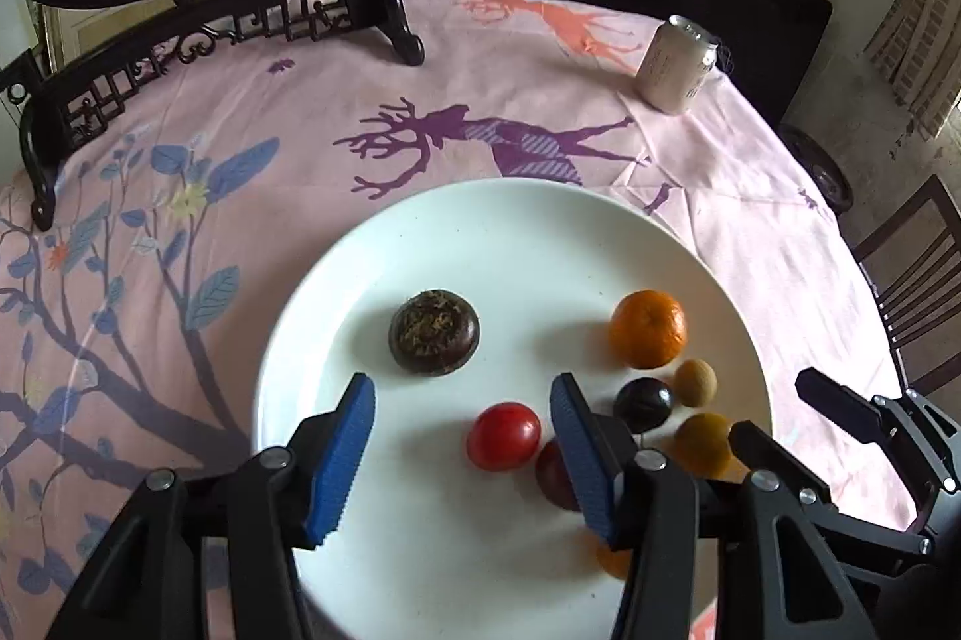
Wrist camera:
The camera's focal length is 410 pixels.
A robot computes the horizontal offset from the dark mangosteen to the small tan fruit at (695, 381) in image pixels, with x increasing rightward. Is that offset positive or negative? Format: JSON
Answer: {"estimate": "positive"}
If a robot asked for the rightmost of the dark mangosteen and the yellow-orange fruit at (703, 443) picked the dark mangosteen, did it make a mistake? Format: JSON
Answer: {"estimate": "yes"}
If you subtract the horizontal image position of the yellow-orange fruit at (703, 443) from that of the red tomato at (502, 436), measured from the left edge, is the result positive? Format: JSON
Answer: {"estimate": "no"}
